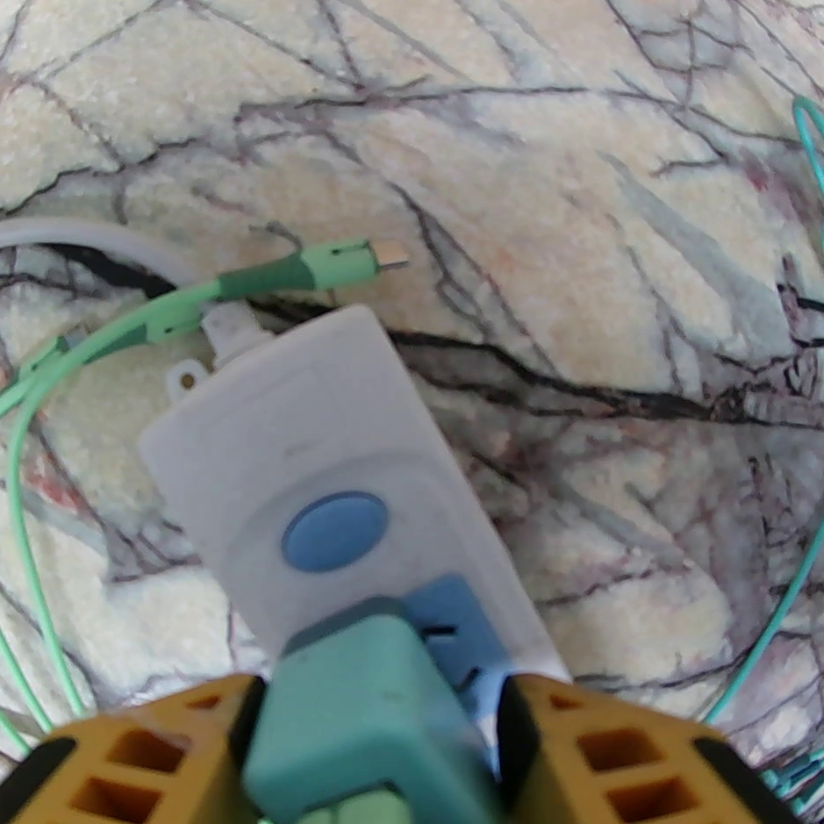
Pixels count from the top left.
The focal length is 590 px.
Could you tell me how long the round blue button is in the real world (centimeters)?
2.1 centimetres

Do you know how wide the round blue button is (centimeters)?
1.3 centimetres

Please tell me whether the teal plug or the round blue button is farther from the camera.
the round blue button

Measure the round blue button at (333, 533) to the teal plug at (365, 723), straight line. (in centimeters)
4.0 centimetres

